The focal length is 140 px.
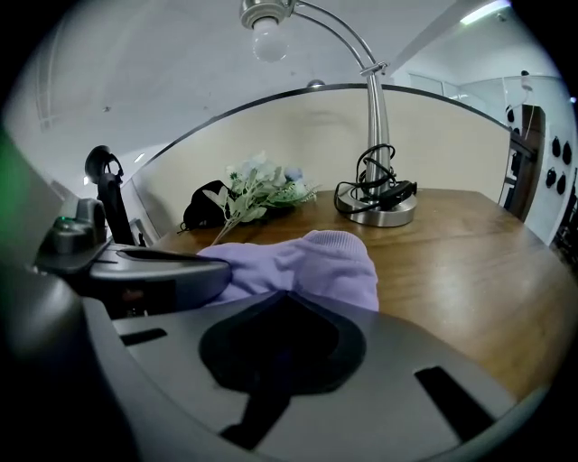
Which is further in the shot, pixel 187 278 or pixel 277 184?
pixel 277 184

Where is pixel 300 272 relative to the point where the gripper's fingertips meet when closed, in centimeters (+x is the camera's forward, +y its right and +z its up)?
(1.4, 1.8, 1.0)

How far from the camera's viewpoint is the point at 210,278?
9.0 centimetres

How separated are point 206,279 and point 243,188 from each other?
8.11 inches

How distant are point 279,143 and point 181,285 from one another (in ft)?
1.173

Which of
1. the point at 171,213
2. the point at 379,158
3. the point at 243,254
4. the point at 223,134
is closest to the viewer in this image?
the point at 243,254

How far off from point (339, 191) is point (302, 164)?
0.132 meters

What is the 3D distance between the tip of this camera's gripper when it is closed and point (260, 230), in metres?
0.151

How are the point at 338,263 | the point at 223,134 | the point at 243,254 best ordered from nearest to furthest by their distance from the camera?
1. the point at 338,263
2. the point at 243,254
3. the point at 223,134

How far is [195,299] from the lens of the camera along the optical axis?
3.00 inches

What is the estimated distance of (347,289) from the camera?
95 millimetres

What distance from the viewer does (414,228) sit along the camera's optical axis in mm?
166

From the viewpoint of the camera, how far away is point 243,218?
9.59 inches

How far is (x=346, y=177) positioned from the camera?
1.076 ft

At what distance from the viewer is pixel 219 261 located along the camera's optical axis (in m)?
0.117

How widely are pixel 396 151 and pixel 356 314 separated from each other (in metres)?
0.384

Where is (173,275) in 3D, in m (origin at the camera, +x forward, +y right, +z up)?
(0.061, -0.065, -0.029)

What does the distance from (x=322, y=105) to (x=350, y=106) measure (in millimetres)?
66

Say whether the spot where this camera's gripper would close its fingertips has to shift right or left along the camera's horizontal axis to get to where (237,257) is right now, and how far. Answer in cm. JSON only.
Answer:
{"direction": "left", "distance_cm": 4.7}

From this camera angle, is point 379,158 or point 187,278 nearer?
point 187,278

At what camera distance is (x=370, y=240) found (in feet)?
0.557

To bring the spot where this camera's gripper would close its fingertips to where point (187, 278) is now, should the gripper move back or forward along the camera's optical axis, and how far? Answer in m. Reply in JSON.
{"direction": "back", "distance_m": 0.037}

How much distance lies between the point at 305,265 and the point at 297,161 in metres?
0.296

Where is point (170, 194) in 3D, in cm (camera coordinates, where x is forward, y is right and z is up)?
(49.6, -53.8, 13.9)

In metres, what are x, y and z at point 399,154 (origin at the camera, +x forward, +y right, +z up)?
(0.264, 0.279, 0.177)

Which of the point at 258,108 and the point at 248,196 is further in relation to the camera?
the point at 258,108

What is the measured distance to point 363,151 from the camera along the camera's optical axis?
286 millimetres
